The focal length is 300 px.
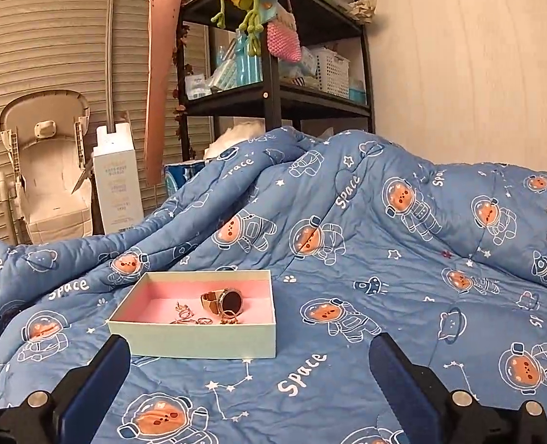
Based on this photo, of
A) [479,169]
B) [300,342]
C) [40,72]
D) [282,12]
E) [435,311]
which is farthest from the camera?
[40,72]

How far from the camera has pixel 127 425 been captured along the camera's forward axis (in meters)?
0.20

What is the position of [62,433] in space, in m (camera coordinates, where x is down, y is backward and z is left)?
(0.052, -0.046, 0.052)

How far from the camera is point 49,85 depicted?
1113 mm

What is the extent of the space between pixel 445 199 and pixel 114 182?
763 mm

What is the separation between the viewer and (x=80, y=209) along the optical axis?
1153 millimetres

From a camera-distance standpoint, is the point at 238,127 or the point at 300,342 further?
the point at 238,127

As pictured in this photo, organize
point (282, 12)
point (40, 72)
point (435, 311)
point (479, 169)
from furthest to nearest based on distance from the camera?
1. point (40, 72)
2. point (282, 12)
3. point (479, 169)
4. point (435, 311)

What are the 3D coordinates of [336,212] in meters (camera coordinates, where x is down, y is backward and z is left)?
(-0.018, -0.545, -0.117)

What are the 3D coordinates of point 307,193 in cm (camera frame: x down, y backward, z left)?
(-5.3, -53.8, -6.2)

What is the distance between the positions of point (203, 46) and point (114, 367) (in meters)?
2.33

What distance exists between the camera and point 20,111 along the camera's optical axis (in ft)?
3.16

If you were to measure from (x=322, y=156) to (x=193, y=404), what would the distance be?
479mm

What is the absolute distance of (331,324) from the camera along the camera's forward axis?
0.37 metres

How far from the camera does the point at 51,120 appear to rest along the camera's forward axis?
1063mm

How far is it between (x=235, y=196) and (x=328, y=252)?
21.2 cm

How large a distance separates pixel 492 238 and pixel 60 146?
1.68m

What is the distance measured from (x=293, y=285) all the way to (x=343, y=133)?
1.106 feet

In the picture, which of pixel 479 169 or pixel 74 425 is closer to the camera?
pixel 74 425

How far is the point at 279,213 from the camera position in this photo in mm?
533

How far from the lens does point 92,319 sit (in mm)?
360

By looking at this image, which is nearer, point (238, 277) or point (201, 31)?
point (238, 277)

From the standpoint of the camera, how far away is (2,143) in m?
0.95
